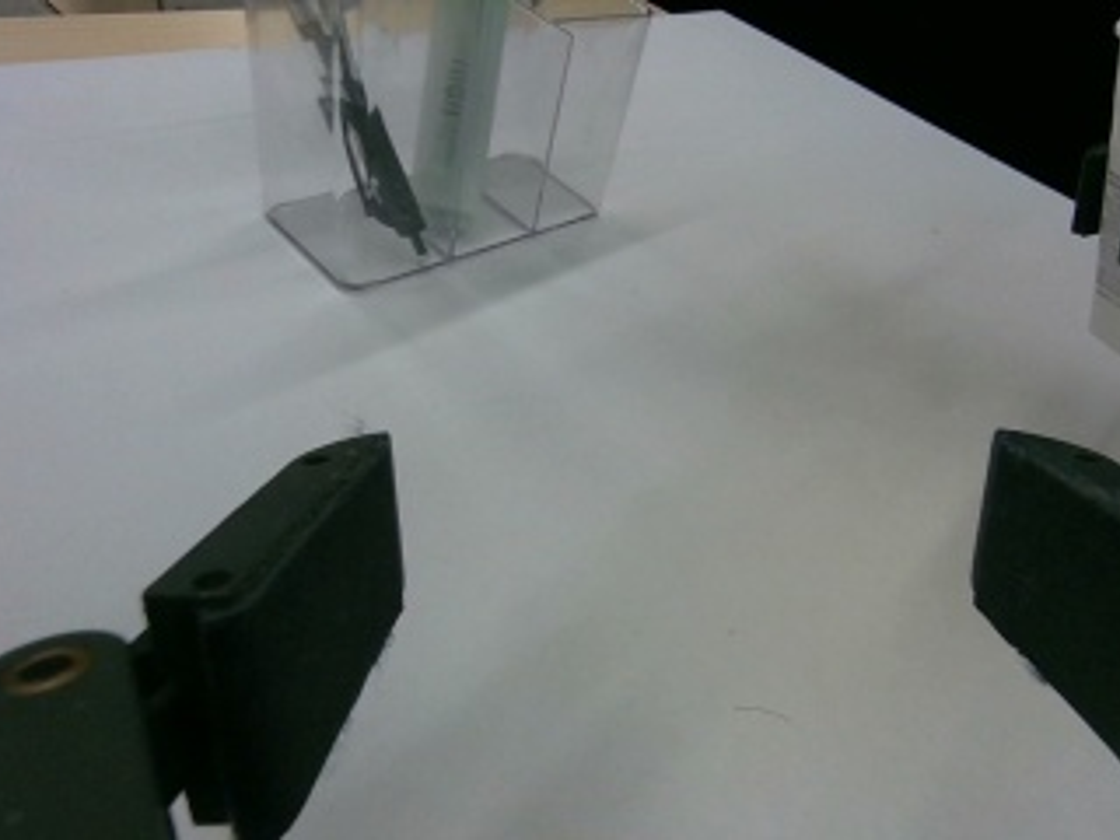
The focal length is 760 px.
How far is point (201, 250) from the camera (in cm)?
25.5
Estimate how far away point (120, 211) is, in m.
0.258
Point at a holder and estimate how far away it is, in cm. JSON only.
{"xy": [442, 103], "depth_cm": 23.4}
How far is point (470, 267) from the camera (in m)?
0.286
